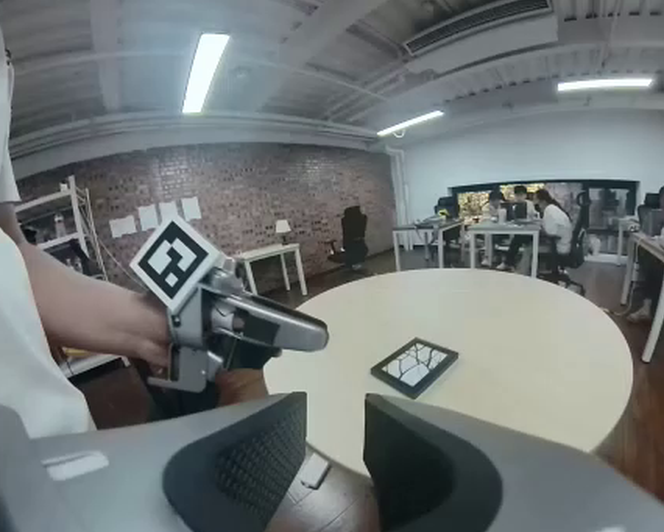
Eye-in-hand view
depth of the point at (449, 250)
3537 mm
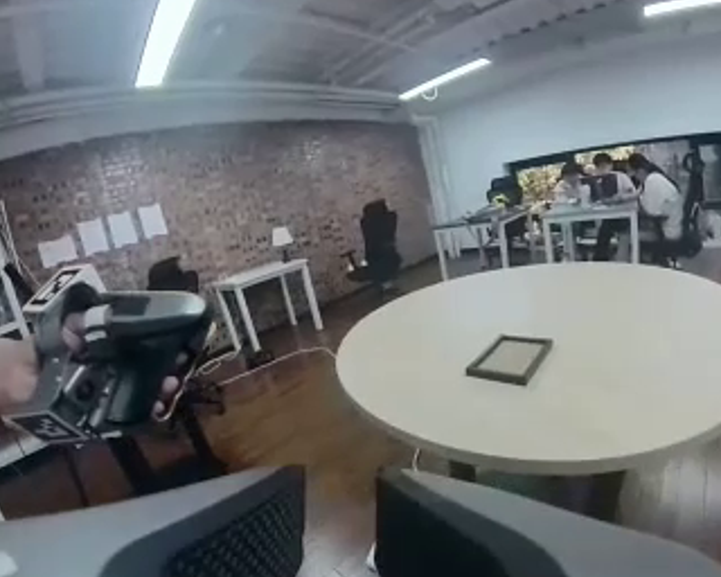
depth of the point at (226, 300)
2761 mm
